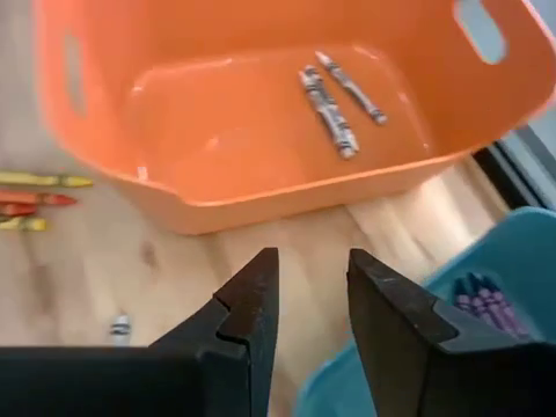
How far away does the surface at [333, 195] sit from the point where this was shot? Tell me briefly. 24.2cm.
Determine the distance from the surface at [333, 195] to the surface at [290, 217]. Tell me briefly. roughly 4.9cm
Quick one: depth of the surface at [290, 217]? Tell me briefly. Depth: 28.0cm.
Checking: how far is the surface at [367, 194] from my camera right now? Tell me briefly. 26.7cm.
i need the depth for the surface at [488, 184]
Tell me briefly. Estimated at 31.4cm.
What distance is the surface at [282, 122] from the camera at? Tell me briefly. About 31.0cm.
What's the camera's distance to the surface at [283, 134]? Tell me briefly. Somewhere near 30.5cm.
